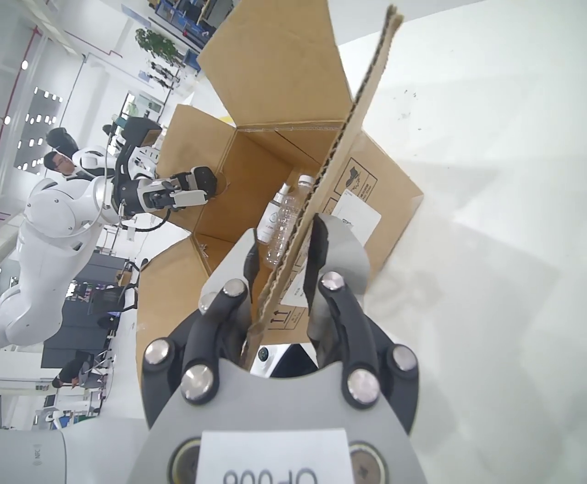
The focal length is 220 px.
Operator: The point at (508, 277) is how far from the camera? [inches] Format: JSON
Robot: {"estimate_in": 7.6}
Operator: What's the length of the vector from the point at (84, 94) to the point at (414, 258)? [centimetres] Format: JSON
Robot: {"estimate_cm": 751.2}
